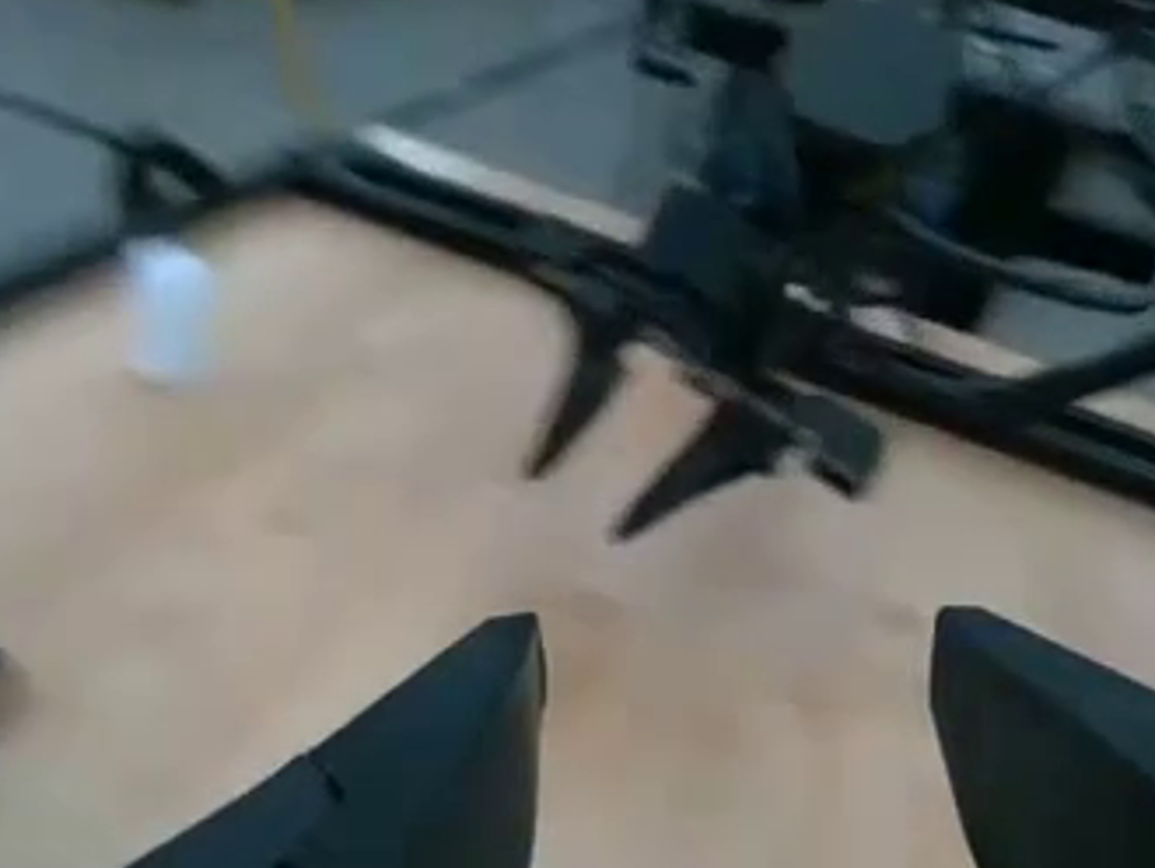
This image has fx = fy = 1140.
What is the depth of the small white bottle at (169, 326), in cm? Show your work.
Physical size ≈ 7.0 cm
Edges: (169, 243), (169, 386)
Size in pixels = 386 - 243 = 143 px
Distance = focal length × physical size / size in pixels = 1140 × 7.0 / 143 = 55.8 cm
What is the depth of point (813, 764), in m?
0.453
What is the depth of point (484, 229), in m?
0.780
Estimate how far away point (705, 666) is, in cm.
48.6
